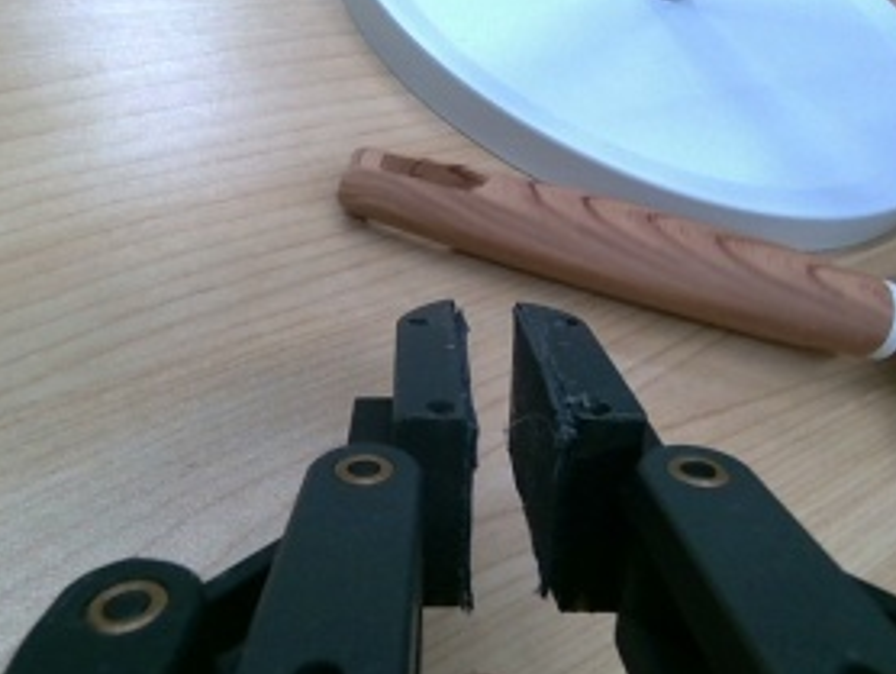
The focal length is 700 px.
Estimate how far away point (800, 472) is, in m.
0.14
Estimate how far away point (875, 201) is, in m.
0.18
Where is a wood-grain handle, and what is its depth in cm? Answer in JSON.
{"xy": [649, 259], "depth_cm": 14.2}
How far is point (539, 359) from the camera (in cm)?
8.6
